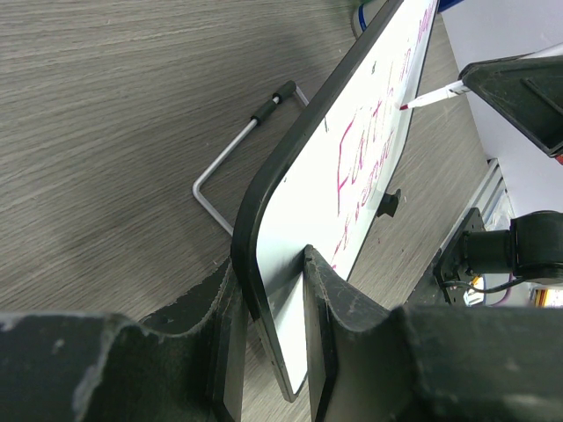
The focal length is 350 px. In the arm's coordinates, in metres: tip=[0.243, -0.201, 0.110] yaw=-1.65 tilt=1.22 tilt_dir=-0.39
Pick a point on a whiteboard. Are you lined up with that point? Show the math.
Whiteboard: at (315, 193)
Spot straight below the gripper: (177, 267)
Offset right in the picture ~ 0.000 m
Offset up in the picture ~ 0.022 m
Picture right, in the arm's axes = (cos(yaw), sin(yaw)) = (cos(-1.65), sin(-1.65)) = (-0.079, -0.997)
Picture up, in the arm's axes = (-sin(yaw), cos(yaw)) = (0.997, -0.079)
Move = offset right * picture right + offset up * picture up = 0.000 * (-0.079, -0.997) + 0.022 * (0.997, -0.079) = (0.022, -0.002) m
Goal = tip + move = (0.243, -0.201) + (0.022, -0.002) = (0.265, -0.203) m
Distance to move = sqrt(0.022**2 + (-0.002)**2) = 0.022 m
Lined up (within 0.02 m)? 0.022 >= 0.02, so no
